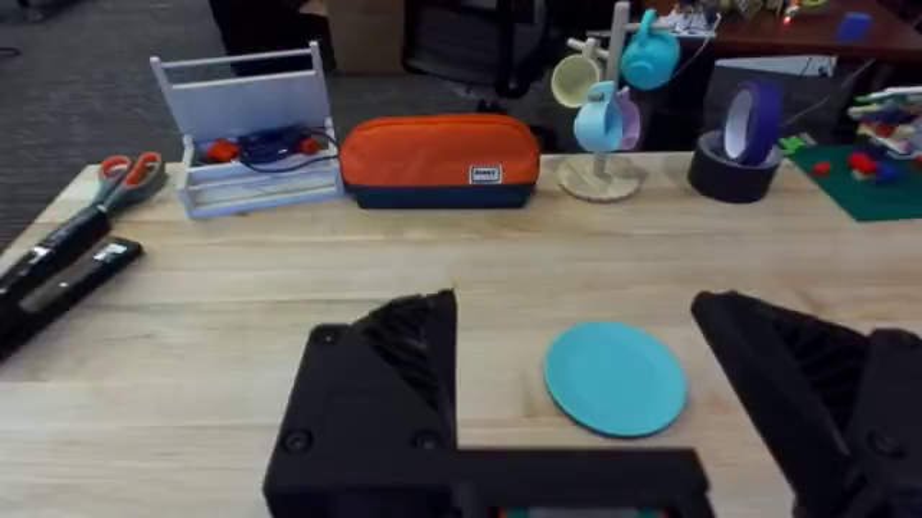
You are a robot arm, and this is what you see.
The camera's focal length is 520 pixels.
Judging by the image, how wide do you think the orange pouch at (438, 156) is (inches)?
Maybe 4.2 in.
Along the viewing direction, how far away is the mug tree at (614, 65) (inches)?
Around 22.2 in.
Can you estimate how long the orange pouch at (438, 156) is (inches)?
Probably 9.1 in.
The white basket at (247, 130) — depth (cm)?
Approximately 68.3 cm.
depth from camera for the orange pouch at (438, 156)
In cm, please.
Roughly 59.5 cm.
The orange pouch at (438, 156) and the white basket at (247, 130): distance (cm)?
Roughly 27.3 cm.
